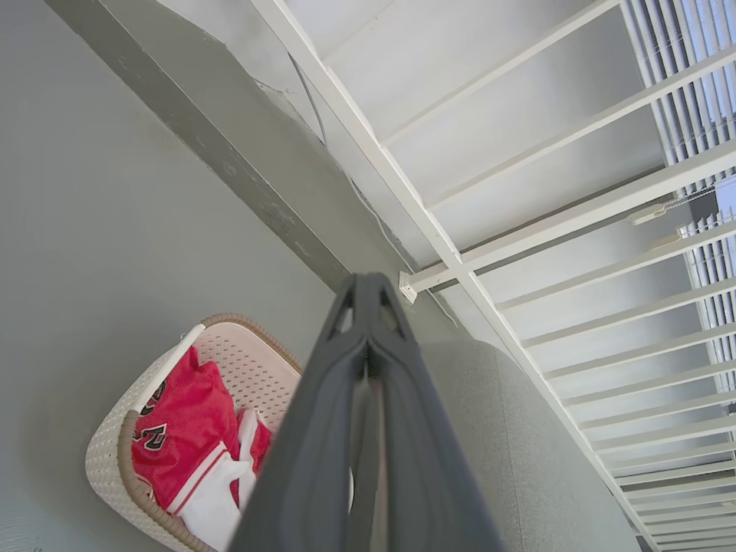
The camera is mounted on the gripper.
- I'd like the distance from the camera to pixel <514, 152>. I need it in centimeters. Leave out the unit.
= 102.8
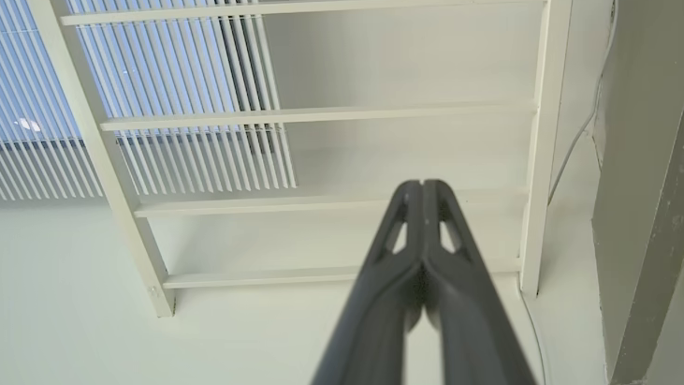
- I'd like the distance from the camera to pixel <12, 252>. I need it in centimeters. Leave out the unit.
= 125.1
